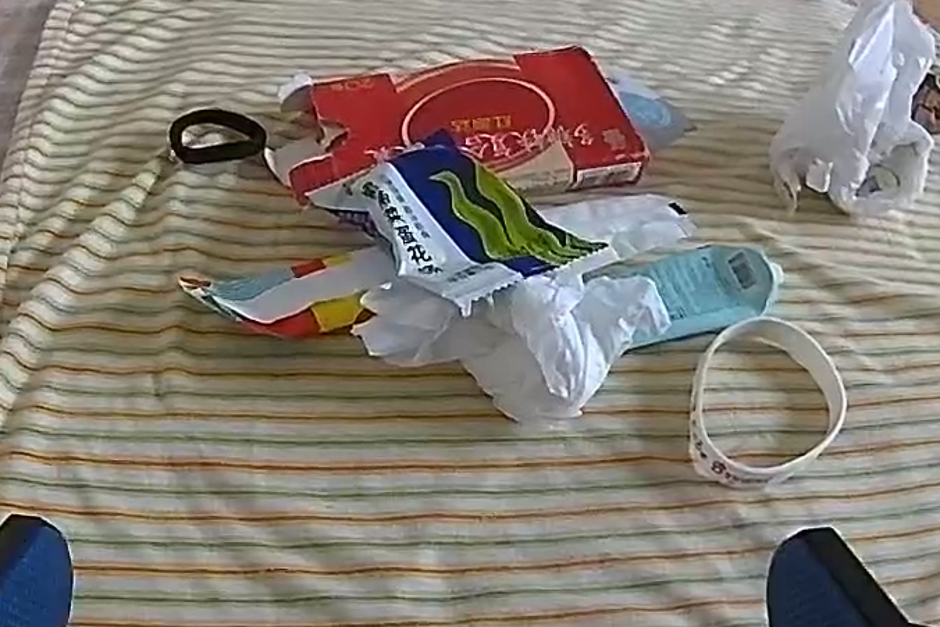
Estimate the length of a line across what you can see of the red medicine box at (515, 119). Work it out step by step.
True size ≈ 13.8 cm
Opposite edges: (317, 127), (627, 116)
Size in pixels = √((627 − 317)² + (127 − 116)²) = 310 px
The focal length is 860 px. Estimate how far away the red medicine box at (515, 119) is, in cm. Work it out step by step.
Distance = focal length × true size / size in pixels = 860 × 13.8 / 310 = 38.3 cm
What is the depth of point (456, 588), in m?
0.245
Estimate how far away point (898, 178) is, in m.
0.369
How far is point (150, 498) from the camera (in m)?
0.257
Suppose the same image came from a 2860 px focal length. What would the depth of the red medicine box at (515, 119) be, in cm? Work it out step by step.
Distance = focal length × true size / size in pixels = 2860 × 13.8 / 310 = 127.3 cm
